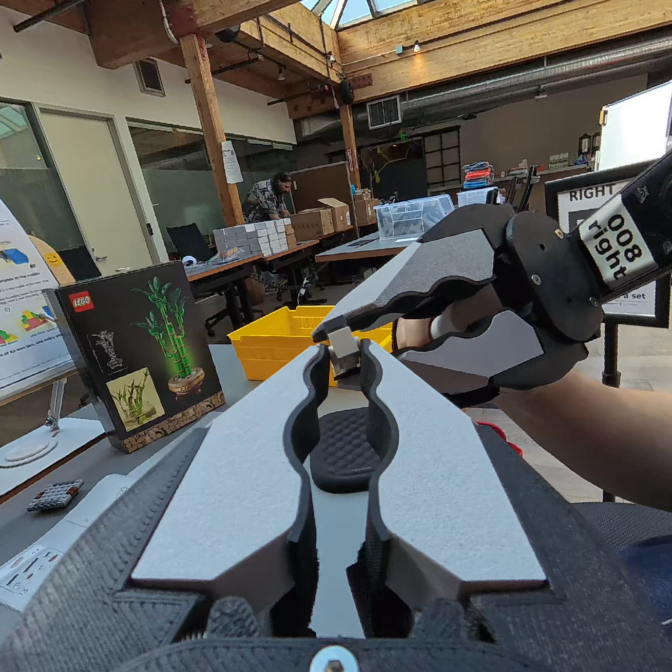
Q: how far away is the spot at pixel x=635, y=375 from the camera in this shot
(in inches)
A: 85 in
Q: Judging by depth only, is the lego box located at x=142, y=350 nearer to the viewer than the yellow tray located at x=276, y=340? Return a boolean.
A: true
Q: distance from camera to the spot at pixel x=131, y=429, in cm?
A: 65 cm
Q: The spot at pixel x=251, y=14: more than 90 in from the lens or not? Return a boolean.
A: true
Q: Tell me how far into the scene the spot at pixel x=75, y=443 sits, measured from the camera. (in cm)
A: 70 cm
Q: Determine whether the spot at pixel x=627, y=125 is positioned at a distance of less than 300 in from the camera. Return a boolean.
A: true
